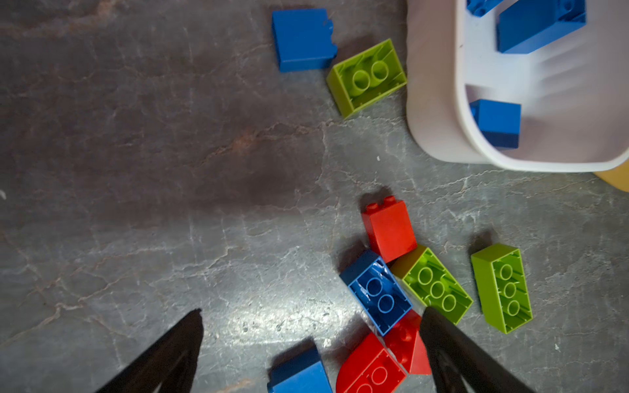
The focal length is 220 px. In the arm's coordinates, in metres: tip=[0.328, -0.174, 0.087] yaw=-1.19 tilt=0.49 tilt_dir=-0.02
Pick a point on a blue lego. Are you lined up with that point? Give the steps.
Blue lego: pixel (306, 49)
Going straight down, the gripper lands at: (289, 263)
Offset right in the picture ≈ 0.011 m
Offset up in the picture ≈ 0.143 m
Picture right, in the arm's axes = (cos(yaw), sin(yaw)) = (cos(-1.19), sin(-1.19)) = (0.372, -0.928)
Picture up, in the arm's axes = (-sin(yaw), cos(yaw)) = (0.928, 0.372)
Move = offset right * picture right + offset up * picture up = 0.011 * (0.372, -0.928) + 0.143 * (0.928, 0.372) = (0.137, 0.043) m
Target = tip + move = (0.328, -0.174) + (0.137, 0.043) = (0.465, -0.131) m
Length of the move = sqrt(0.137^2 + 0.043^2) = 0.144 m
Lined up (within 0.02 m)? 0.144 >= 0.02, so no
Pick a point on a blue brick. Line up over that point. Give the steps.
Blue brick: pixel (368, 277)
Going straight down, the gripper lands at: (289, 263)
Offset right in the picture ≈ 0.058 m
Offset up in the picture ≈ -0.009 m
Picture right, in the arm's axes = (cos(yaw), sin(yaw)) = (cos(-1.19), sin(-1.19)) = (0.372, -0.928)
Picture up, in the arm's axes = (-sin(yaw), cos(yaw)) = (0.928, 0.372)
Move = offset right * picture right + offset up * picture up = 0.058 * (0.372, -0.928) + (-0.009) * (0.928, 0.372) = (0.013, -0.057) m
Target = tip + move = (0.328, -0.174) + (0.013, -0.057) = (0.341, -0.231) m
Length of the move = sqrt(0.013^2 + (-0.057)^2) = 0.058 m
Lined up before moving (within 0.02 m)? 0.058 >= 0.02, so no
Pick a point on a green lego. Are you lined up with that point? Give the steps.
Green lego: pixel (365, 77)
Going straight down, the gripper lands at: (289, 263)
Offset right in the picture ≈ 0.053 m
Offset up in the picture ≈ 0.129 m
Picture right, in the arm's axes = (cos(yaw), sin(yaw)) = (cos(-1.19), sin(-1.19)) = (0.372, -0.928)
Picture up, in the arm's axes = (-sin(yaw), cos(yaw)) = (0.928, 0.372)
Move = offset right * picture right + offset up * picture up = 0.053 * (0.372, -0.928) + 0.129 * (0.928, 0.372) = (0.139, -0.001) m
Target = tip + move = (0.328, -0.174) + (0.139, -0.001) = (0.467, -0.175) m
Length of the move = sqrt(0.139^2 + (-0.001)^2) = 0.139 m
Lined up (within 0.02 m)? 0.139 >= 0.02, so no
